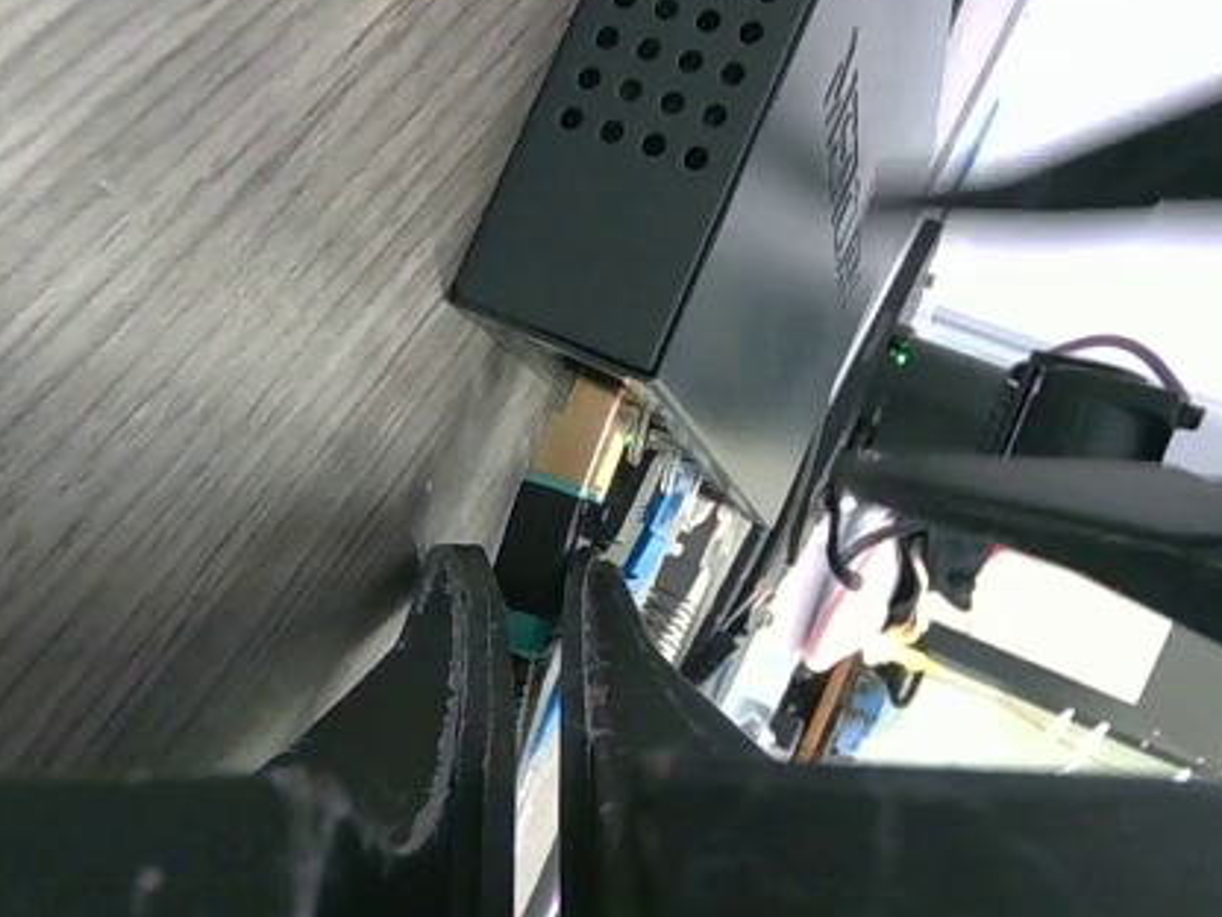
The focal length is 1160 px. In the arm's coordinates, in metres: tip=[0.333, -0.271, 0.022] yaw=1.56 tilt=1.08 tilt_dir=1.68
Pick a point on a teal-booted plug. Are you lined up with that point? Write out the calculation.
Teal-booted plug: at (559, 480)
Going straight down, the gripper lands at: (447, 539)
Error right in the image ≈ 0.006 m
Error up in the image ≈ 0.013 m
Image right, in the arm's axes = (cos(yaw), sin(yaw)) = (cos(1.56), sin(1.56)) = (0.011, 1.000)
Image up, in the arm's axes = (-sin(yaw), cos(yaw)) = (-1.000, 0.011)
Move = error right × image right + error up × image up = 0.006 × (0.011, 1.000) + 0.013 × (-1.000, 0.011) = (-0.013, 0.006) m
Target = tip + move = (0.333, -0.271) + (-0.013, 0.006) = (0.320, -0.265) m
Distance to move = √((-0.013)² + 0.006²) = 0.014 m
Lined up (within 0.02 m)? 0.014 < 0.02, so yes
